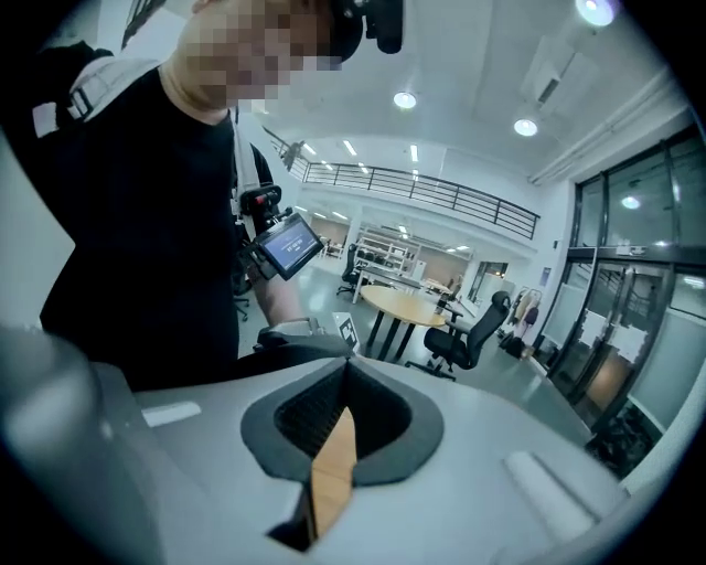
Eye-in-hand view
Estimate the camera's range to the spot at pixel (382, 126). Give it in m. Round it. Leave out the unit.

3.2

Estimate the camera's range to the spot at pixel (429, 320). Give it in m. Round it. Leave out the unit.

1.4

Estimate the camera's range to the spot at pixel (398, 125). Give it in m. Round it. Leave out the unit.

3.0

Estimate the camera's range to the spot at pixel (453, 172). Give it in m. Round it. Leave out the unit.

3.3

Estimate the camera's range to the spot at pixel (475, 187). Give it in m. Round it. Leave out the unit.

3.2

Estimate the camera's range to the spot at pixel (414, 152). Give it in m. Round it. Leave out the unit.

3.6

